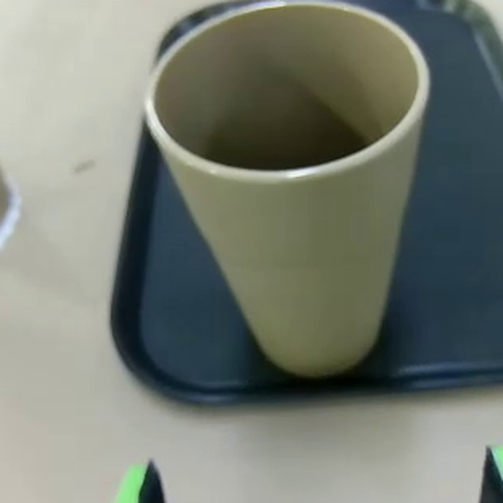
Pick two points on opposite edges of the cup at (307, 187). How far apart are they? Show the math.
True size ≈ 7.5 cm
Edges: (163, 161), (405, 205)
Size in the image = √((405 − 163)² + (205 − 161)²) = 246 px
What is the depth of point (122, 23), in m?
0.477
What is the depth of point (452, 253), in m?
0.312
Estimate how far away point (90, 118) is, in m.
0.410
